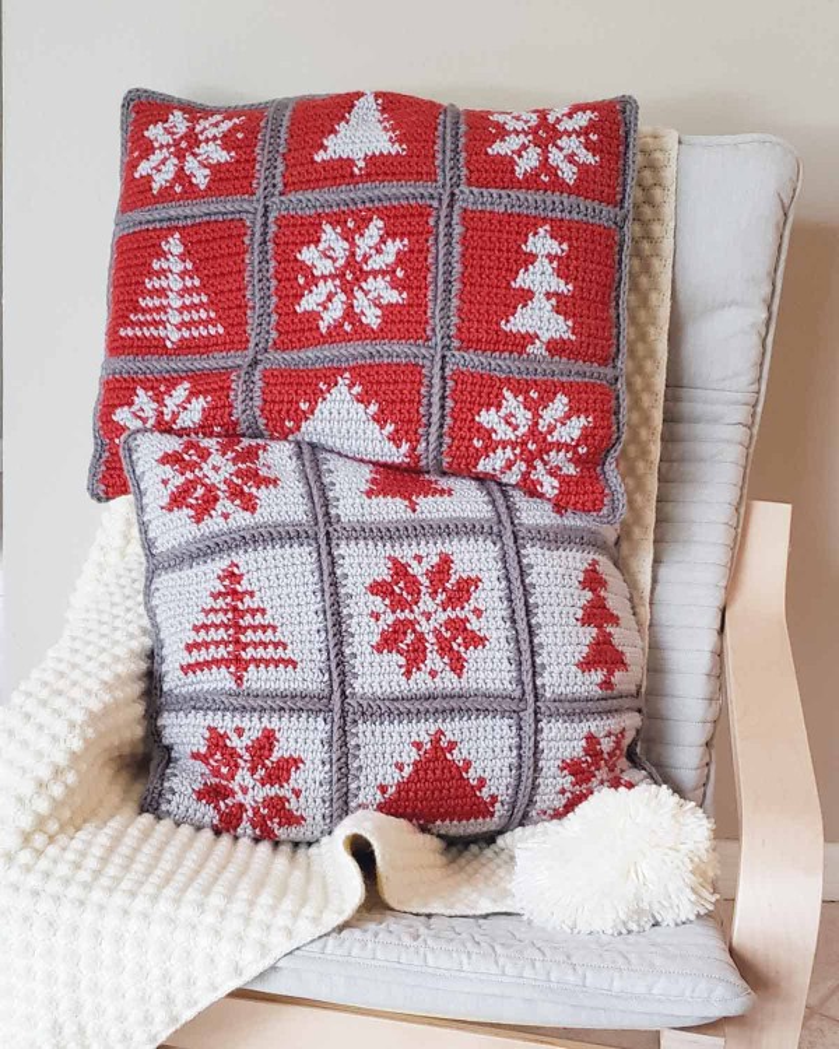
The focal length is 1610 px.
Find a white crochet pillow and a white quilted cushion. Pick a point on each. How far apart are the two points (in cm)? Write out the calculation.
White crochet pillow: at (372, 646), depth ≈ 144.2 cm
White quilted cushion: at (516, 974), depth ≈ 127.7 cm
Offset in the image plane ≈ 27.5 cm
Depth offset = 144.2 - 127.7 = 16.5 cm
Distance = sqrt(offset in the image plane^2 + depth offset^2) = sqrt(27.5^2 + 16.5^2) = 32.1 cm
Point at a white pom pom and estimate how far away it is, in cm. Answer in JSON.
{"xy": [618, 863], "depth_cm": 133.7}
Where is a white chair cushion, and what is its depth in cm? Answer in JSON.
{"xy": [709, 427], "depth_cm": 161.7}
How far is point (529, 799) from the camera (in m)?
1.457
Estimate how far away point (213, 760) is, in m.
1.433
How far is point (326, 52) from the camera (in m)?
1.771
